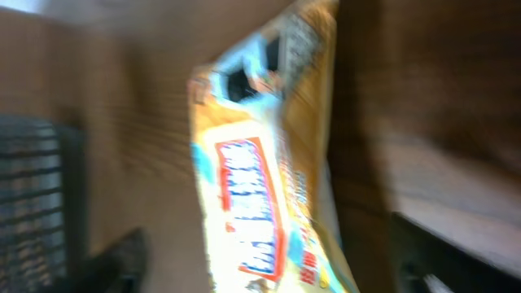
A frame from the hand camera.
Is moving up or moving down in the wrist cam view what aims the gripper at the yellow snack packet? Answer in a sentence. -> To aim directly at the yellow snack packet, the end effector must shift, in its own camera frame, up.
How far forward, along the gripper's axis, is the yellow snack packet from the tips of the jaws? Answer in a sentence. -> Along where the gripper points, the separation between its tips and the yellow snack packet is 2.2in.
